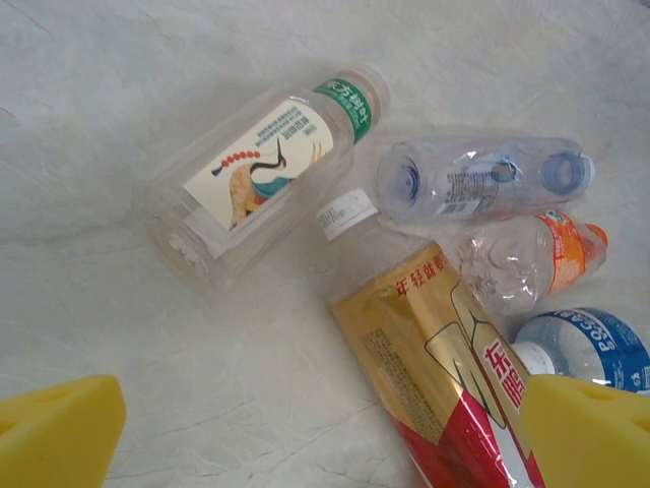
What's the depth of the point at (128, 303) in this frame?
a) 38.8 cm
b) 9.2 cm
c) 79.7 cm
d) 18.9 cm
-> d) 18.9 cm
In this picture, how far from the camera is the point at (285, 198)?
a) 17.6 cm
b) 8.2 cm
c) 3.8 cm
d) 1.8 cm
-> a) 17.6 cm
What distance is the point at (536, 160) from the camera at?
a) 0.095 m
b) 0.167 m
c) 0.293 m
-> c) 0.293 m
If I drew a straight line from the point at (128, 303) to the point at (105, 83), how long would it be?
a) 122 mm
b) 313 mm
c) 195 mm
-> a) 122 mm
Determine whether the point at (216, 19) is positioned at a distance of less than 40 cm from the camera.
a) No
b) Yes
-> b) Yes
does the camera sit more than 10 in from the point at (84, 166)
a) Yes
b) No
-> b) No
